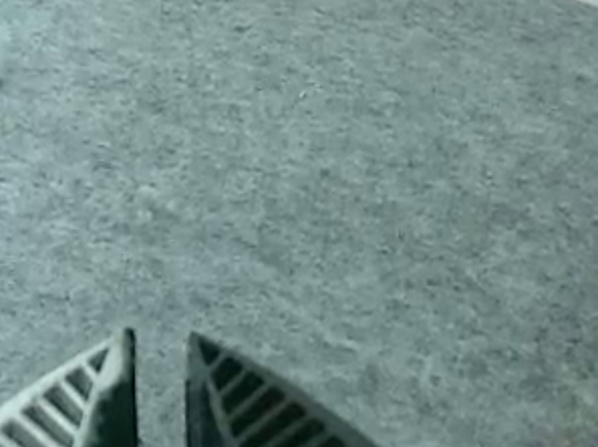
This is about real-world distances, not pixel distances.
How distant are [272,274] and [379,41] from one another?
169mm

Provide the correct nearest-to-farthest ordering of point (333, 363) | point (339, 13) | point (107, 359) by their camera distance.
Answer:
point (107, 359)
point (333, 363)
point (339, 13)

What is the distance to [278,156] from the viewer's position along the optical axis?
36.5 cm

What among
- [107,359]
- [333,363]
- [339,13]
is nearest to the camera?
[107,359]

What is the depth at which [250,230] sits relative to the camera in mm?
330

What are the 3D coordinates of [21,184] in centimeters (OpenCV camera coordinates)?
(-9.9, -1.4, 31.8)

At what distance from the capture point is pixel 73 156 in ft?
1.098

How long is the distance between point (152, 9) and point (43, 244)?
6.14 inches

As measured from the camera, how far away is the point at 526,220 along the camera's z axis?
1.214 ft

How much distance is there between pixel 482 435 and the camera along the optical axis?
29.4 centimetres

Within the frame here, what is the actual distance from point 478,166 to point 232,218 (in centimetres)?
11.6

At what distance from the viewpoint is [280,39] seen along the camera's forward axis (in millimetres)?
424

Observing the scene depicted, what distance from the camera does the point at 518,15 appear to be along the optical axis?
0.487 m

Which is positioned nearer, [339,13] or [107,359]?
[107,359]

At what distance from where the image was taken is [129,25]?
0.401m

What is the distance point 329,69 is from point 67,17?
0.119 meters

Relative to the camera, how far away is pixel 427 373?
305mm

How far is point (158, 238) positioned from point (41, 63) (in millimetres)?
104

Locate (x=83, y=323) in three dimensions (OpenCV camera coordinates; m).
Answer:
(-0.069, 0.032, 0.289)

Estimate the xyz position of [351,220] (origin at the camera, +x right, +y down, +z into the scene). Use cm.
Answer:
(2.0, -0.1, 34.6)

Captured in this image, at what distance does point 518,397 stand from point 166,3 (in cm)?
23.8

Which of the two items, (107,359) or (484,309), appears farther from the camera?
(484,309)

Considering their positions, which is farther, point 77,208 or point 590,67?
point 590,67
